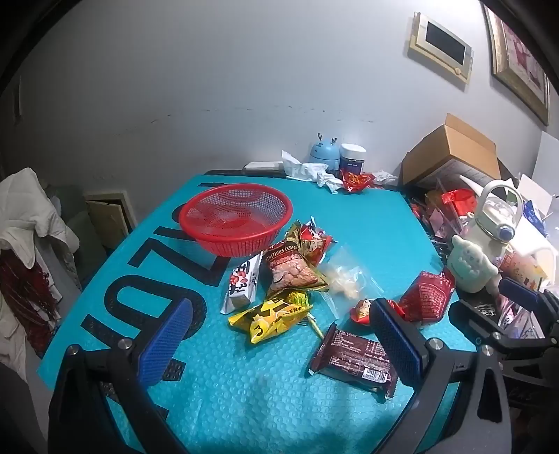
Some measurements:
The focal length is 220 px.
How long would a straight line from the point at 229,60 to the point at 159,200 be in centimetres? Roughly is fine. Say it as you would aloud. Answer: Fifty-eight centimetres
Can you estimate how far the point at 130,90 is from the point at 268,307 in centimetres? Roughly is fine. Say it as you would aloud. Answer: Eighty-two centimetres
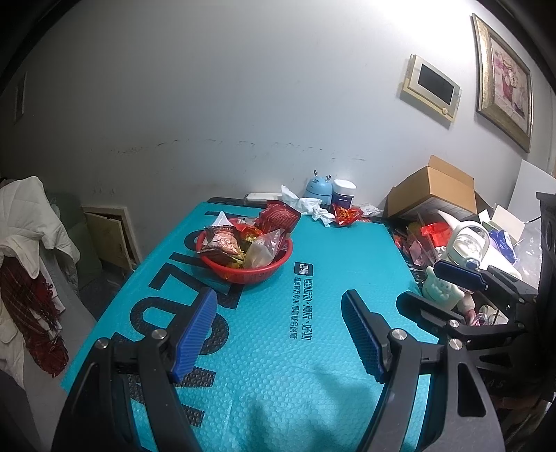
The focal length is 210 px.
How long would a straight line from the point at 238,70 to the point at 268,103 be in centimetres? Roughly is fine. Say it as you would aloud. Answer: Fifteen centimetres
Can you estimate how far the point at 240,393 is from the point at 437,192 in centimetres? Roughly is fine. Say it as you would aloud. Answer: Sixty centimetres
